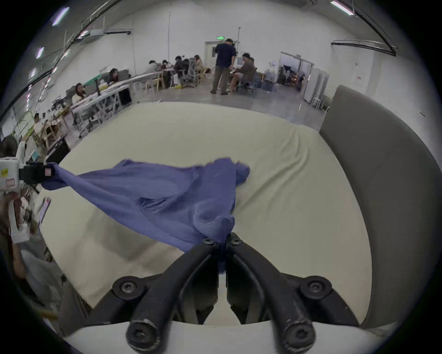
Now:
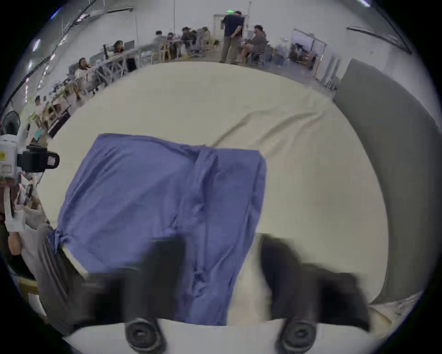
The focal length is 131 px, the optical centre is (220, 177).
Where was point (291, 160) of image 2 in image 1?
[264, 231]
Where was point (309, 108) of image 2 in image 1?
[294, 154]
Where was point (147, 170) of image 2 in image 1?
[140, 246]
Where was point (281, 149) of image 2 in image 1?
[255, 221]
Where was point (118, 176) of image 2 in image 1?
[117, 247]
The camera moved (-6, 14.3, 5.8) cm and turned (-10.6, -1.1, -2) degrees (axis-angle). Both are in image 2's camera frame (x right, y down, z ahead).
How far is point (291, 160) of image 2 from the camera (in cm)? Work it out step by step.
In image 1: (264, 231)
Lens distortion: too large to triangulate
Estimated depth ≈ 32.0 cm
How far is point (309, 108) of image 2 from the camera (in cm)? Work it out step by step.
In image 1: (294, 154)
Lens distortion: too large to triangulate
Estimated depth ≈ 52.3 cm
